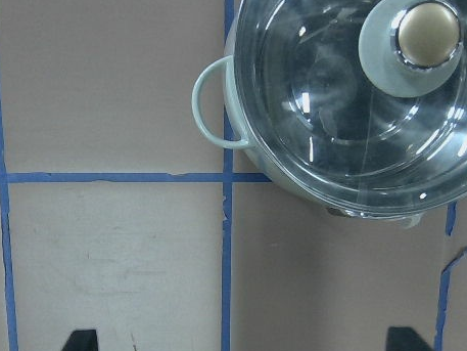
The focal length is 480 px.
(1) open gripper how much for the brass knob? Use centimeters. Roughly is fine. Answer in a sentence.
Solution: The width across the brass knob works out to 4 centimeters.
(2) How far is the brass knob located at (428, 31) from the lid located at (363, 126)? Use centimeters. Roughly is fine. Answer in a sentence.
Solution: A straight line from the brass knob located at (428, 31) to the lid located at (363, 126) would be 15 centimeters long.
